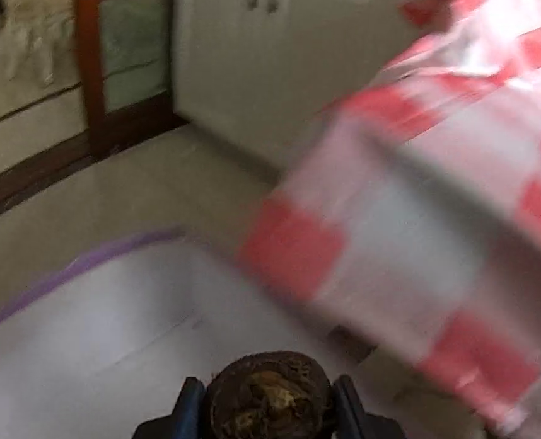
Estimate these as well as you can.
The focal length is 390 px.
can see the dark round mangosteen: Yes.
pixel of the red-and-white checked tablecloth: (493, 231)
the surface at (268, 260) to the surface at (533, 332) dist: 0.13 meters.
